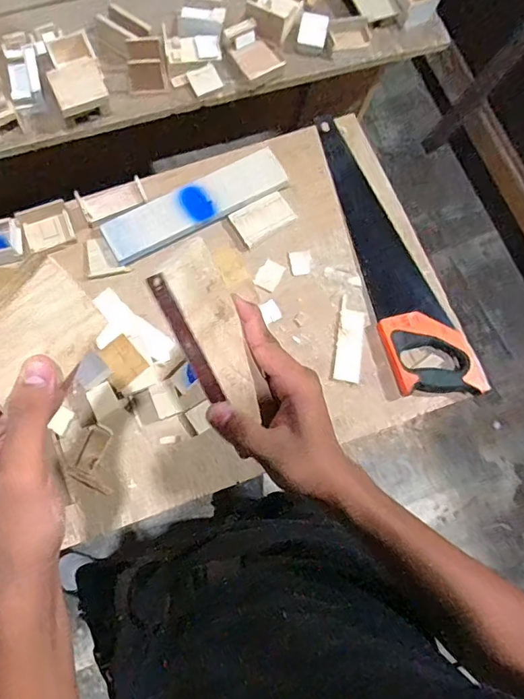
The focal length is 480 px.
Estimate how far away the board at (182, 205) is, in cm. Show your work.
Opposite edges: (108, 247), (280, 162)
True size ≈ 31.4 cm
Size in the image = sqrt((280 - 108)^2 + (247 - 162)^2) = 192 px
Depth = focal length * true size / size in the image = 480 * 31.4 / 192 = 78.5 cm
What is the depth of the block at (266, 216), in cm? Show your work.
Opposite edges: (237, 234), (288, 202)
True size ≈ 9.9 cm
Size in the image = sqrt((288 - 237)^2 + (234 - 202)^2) = 60 px
Depth = focal length * true size / size in the image = 480 * 9.9 / 60 = 79.2 cm
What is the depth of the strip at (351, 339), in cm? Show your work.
Opposite edges: (347, 295), (338, 381)
True size ≈ 13.5 cm
Size in the image = sqrt((347 - 338)^2 + (381 - 295)^2) = 86 px
Depth = focal length * true size / size in the image = 480 * 13.5 / 86 = 75.3 cm
